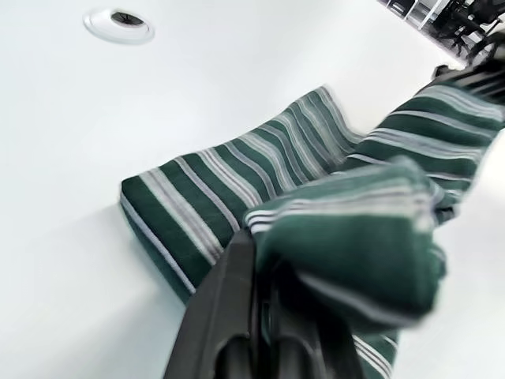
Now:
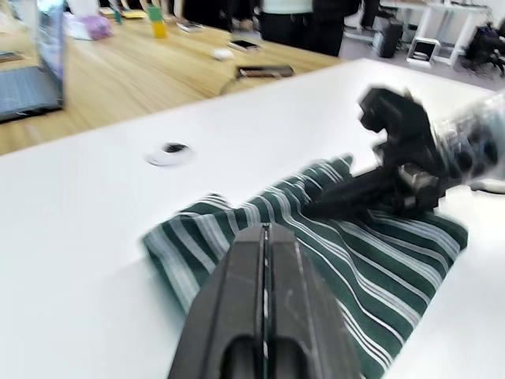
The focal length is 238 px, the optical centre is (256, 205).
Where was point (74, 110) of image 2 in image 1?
out of view
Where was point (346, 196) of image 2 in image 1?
moved
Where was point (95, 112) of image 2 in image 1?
out of view
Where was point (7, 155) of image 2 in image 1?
out of view
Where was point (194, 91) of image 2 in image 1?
out of view
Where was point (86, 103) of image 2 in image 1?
out of view
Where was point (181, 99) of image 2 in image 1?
out of view
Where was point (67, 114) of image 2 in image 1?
out of view
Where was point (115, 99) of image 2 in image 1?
out of view
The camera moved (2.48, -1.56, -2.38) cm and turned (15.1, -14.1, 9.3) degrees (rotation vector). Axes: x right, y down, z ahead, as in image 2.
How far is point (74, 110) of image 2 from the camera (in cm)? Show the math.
In image 1: out of view, so can't triangulate
Depth: about 38.6 cm
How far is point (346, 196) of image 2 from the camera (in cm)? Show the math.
In image 1: it moved, so can't triangulate
Depth: about 21.4 cm
